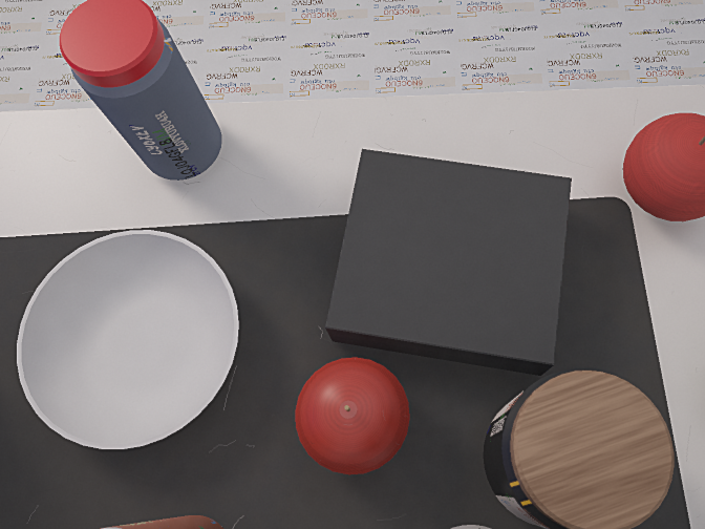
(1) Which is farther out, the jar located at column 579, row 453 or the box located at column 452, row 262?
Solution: box
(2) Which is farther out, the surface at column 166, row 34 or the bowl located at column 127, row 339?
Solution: bowl located at column 127, row 339
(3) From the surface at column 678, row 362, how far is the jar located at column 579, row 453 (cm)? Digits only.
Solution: 16.7
